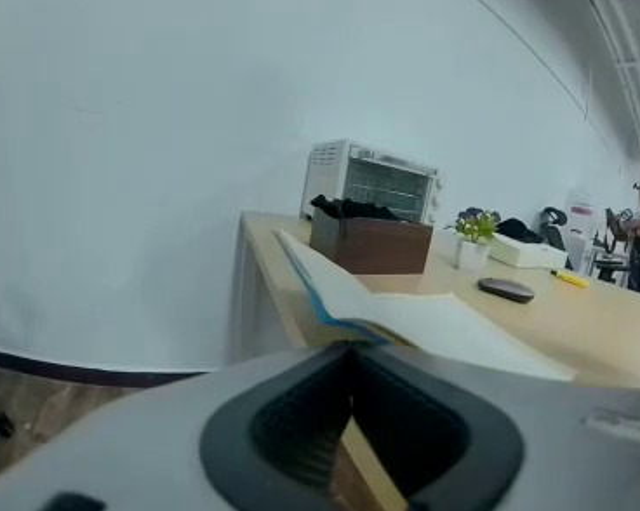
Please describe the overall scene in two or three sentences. A light wooden table stands against a pale wall, holding an open book or notebook, a brown box with black material in it, a white toaster oven, and a small plant in a white pot. A dark, rounded object, a yellow item and a white box are also on the table. The dark-edged jaws of a gripper occupy the foreground, and further furnishings are visible in the background on the right.
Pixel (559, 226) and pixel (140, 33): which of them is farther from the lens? Pixel (559, 226), I'd say.
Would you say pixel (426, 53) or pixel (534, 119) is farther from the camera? Pixel (534, 119), it's more distant.
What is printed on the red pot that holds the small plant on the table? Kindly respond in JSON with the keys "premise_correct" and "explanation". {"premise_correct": false, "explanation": "The pot holding the small plant is white, not red, and no printing is discernible on it."}
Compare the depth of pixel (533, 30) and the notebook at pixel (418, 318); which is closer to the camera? The notebook at pixel (418, 318).
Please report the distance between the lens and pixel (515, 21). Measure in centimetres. Roughly 101.2 cm from the viewpoint.
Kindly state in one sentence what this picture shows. The picture shows a gripper in front of a light wooden table bearing an open book or notebook, a brown box, a toaster oven, a small potted plant and several other items.
